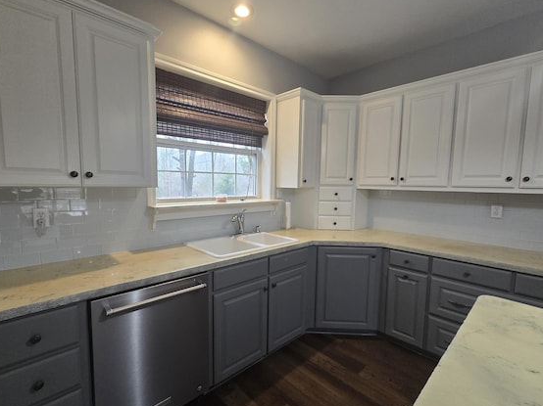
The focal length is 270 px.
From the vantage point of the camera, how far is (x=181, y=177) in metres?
2.19

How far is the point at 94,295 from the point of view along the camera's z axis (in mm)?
1195

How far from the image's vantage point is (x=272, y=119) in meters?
2.67

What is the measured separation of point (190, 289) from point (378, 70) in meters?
2.83

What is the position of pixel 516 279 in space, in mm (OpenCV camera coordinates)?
(1565, 492, 1716)

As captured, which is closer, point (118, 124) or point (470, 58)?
point (118, 124)

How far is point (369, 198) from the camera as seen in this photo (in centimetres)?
296

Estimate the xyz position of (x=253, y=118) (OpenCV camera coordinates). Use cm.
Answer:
(-18, -80, 256)

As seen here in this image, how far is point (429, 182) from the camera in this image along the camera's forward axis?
7.61ft

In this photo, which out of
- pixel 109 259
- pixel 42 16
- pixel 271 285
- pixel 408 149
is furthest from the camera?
pixel 408 149

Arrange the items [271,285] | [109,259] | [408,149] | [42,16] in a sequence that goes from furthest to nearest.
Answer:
[408,149] → [271,285] → [109,259] → [42,16]

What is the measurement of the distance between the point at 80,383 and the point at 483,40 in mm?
3571

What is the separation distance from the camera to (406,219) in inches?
108

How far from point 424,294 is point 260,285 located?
1291 millimetres

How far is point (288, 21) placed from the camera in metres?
2.17

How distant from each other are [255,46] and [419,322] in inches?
109

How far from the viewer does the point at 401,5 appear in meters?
1.97

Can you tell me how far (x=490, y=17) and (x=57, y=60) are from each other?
291 cm

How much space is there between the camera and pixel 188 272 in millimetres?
1516

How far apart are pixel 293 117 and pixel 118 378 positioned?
91.1 inches

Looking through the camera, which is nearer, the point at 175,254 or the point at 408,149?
the point at 175,254

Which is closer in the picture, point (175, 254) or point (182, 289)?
point (182, 289)

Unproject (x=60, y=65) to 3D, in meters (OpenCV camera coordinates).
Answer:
(-1.01, -0.66, 1.28)
